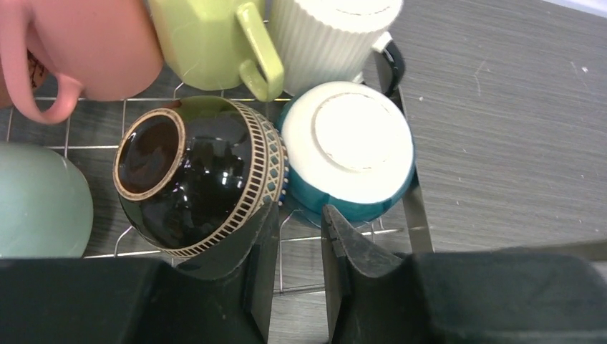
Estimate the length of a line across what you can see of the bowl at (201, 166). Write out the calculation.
Physical size ≈ 9.8 cm
Edge pixels: (125, 213), (270, 123)
Size in the image = √((270 - 125)² + (213 - 123)²) = 171 px
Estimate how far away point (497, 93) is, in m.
0.381
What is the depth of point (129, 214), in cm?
17.6
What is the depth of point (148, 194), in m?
0.158
